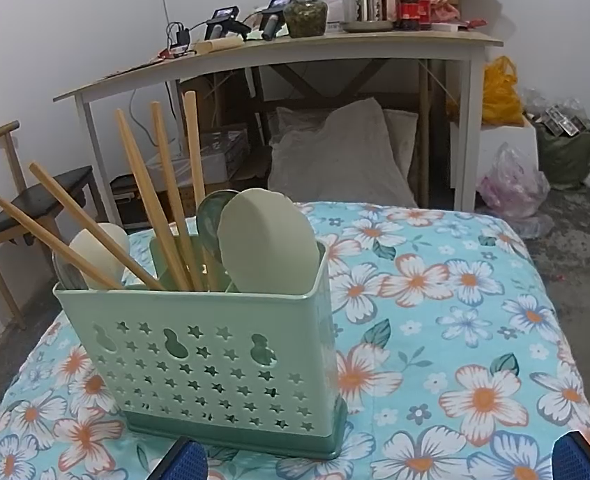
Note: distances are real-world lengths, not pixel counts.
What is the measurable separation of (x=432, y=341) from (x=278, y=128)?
1.296 metres

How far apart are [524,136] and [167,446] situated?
161.8 centimetres

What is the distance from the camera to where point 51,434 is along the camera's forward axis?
0.302m

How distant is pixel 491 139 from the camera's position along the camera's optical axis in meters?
1.449

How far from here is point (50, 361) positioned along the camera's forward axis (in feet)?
1.204

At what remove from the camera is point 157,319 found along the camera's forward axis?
0.228 m

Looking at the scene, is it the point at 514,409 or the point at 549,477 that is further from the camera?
the point at 514,409

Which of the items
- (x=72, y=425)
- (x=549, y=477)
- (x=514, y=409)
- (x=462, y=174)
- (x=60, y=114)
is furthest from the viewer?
(x=60, y=114)

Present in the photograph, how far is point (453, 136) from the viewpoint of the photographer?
1.550 metres

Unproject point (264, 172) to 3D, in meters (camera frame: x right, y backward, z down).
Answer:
(-0.105, -1.430, -0.226)

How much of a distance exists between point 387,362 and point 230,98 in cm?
168.5

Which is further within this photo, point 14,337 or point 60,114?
point 60,114

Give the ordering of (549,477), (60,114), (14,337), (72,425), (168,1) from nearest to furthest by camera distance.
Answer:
(549,477) < (72,425) < (14,337) < (60,114) < (168,1)

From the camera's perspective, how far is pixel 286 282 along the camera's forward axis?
9.05 inches

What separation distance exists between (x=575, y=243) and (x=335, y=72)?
47.12 inches

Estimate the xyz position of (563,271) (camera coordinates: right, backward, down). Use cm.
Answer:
(80.8, -111.6, 6.8)

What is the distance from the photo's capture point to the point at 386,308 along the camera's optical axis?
1.176 ft

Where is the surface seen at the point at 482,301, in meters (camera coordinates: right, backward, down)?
(0.165, -0.350, 0.051)

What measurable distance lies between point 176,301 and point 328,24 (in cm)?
124.3

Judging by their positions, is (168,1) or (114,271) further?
(168,1)

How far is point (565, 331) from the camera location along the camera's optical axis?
0.914 m

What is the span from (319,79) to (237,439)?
5.770 feet

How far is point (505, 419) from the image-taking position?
24.4 centimetres
